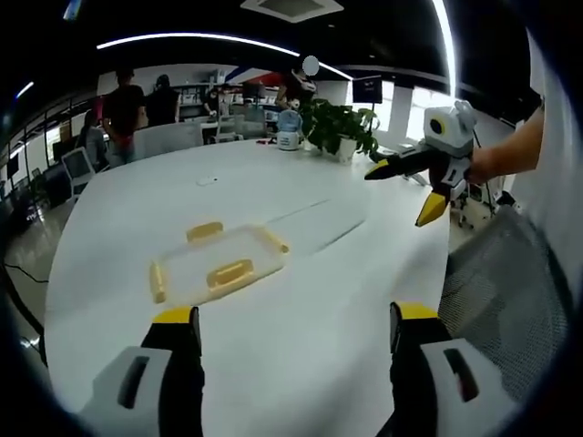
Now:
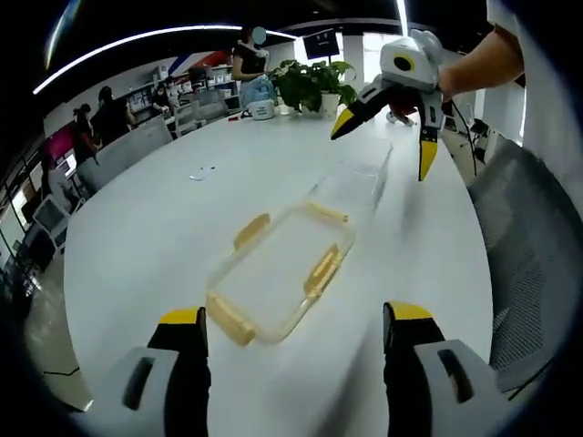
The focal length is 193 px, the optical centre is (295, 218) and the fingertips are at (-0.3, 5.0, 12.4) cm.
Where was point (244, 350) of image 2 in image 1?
[154, 305]
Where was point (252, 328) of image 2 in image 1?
[163, 291]
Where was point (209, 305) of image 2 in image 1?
[151, 269]
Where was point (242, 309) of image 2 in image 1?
[167, 279]
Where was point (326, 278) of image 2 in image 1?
[235, 284]
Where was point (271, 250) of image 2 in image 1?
[213, 252]
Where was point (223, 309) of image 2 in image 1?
[156, 274]
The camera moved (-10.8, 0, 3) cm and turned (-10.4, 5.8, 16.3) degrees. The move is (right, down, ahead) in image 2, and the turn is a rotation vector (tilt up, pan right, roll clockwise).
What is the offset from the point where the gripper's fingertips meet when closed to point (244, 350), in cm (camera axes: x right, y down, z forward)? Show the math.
Match in image 1: (154, 305)
Lens distortion: too large to triangulate
Depth ~ 14.4 cm
Right of the camera ~ -4.7 cm
Down from the camera ~ 12.2 cm
Offset = (right, down, depth) - fingertips = (-4.7, 12.2, 14.4) - (-0.3, 5.0, 12.4) = (-4.4, 7.2, 2.0) cm
Would the fingertips close on that exact spot? no
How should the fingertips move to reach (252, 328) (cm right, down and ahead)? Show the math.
Match in image 1: (163, 291)
Lens distortion: too large to triangulate
Depth ~ 14.9 cm
Right of the camera ~ -3.8 cm
Down from the camera ~ 9.8 cm
Offset = (right, down, depth) - fingertips = (-3.8, 9.8, 14.9) - (-0.3, 5.0, 12.4) = (-3.5, 4.8, 2.5) cm
Would the fingertips close on that exact spot? no
